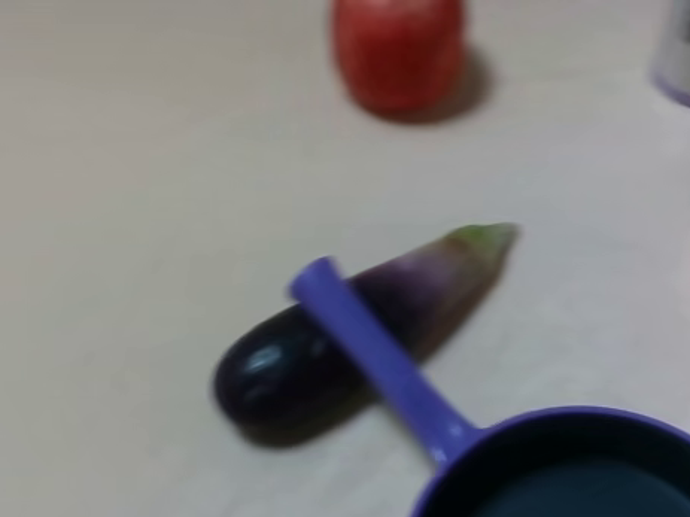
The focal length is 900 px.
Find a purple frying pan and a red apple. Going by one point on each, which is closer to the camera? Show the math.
Purple frying pan: pixel (616, 477), depth ≈ 37.9 cm
Red apple: pixel (397, 48), depth ≈ 46.1 cm
Compare the depths: 37.9 < 46.1
Closer: purple frying pan
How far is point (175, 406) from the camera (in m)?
0.414
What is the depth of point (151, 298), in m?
0.447
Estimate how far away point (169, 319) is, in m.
0.440
